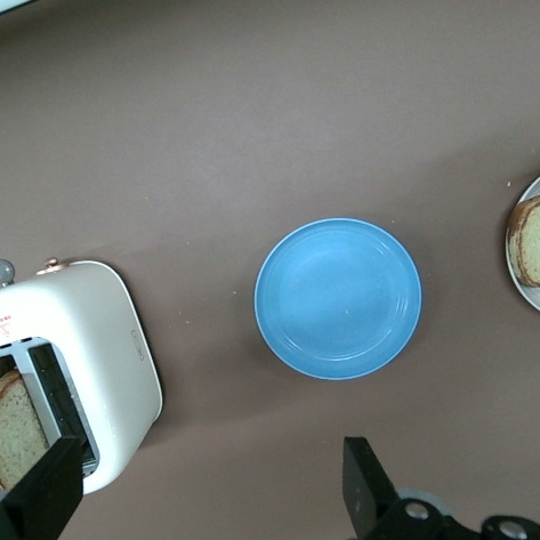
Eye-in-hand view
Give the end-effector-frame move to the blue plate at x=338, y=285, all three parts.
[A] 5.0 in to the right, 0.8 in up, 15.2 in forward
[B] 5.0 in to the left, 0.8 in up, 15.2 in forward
[A] 5.0 in to the right, 0.8 in up, 15.2 in forward
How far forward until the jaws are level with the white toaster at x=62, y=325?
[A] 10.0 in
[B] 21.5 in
[A] 10.0 in
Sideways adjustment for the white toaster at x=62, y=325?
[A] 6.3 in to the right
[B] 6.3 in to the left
[B] 6.3 in to the left
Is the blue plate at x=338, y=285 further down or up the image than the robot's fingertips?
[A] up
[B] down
[A] up
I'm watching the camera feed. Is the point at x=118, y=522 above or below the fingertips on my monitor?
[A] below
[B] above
[A] below
